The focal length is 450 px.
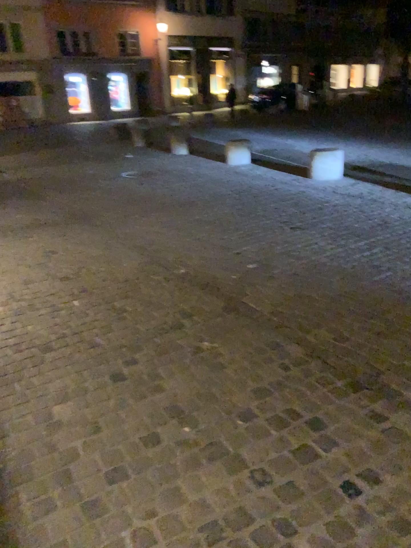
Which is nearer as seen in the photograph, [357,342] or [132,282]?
[357,342]

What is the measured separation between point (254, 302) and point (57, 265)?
1843 mm

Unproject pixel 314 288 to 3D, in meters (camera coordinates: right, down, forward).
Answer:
(0.80, 0.15, 3.28)

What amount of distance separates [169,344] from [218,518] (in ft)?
3.97

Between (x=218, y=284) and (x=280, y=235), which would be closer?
(x=218, y=284)

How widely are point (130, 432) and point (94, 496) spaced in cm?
35

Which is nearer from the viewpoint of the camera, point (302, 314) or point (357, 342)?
point (357, 342)

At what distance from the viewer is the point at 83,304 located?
128 inches

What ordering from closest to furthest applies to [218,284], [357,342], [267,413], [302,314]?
1. [267,413]
2. [357,342]
3. [302,314]
4. [218,284]

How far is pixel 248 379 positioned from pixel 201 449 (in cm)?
55

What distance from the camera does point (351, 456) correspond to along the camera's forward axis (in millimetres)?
1830

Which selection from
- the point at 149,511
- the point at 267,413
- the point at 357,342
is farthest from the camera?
the point at 357,342

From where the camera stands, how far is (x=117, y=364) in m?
2.51

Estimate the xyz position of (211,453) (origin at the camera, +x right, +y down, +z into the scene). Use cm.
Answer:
(3, 76, 187)

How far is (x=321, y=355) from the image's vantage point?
8.27 ft

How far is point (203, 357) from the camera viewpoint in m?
2.55

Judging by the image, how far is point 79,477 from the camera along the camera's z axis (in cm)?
177

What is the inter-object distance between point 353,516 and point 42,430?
1322mm

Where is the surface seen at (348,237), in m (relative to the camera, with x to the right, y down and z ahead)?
(1.35, -0.28, 4.25)

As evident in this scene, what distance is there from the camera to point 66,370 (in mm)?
2463

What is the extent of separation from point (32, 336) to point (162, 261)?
4.75 ft

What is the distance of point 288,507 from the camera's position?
162 centimetres

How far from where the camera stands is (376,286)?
324 cm
